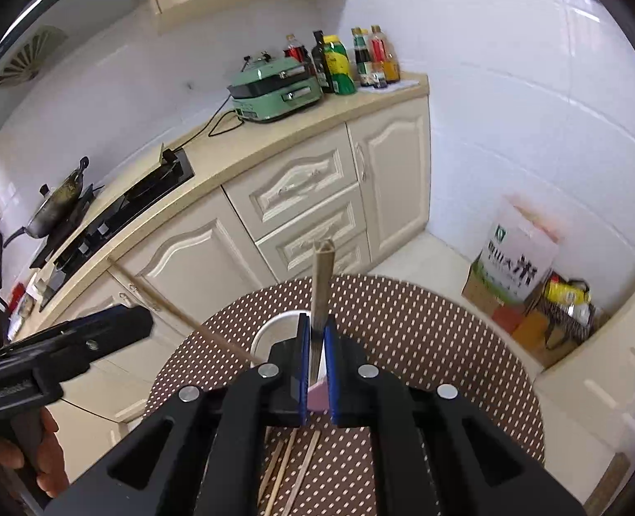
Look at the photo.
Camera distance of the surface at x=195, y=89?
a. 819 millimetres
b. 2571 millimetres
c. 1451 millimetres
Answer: a
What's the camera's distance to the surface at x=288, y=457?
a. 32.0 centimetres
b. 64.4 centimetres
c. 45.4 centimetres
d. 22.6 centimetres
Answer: d
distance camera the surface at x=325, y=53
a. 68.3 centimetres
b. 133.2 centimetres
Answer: a
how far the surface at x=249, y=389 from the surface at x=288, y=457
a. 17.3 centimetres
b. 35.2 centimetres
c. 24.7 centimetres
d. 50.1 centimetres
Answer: c
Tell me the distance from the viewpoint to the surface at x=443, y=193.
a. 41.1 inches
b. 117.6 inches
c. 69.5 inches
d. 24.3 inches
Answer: a
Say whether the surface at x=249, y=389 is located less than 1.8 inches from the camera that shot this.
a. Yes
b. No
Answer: b
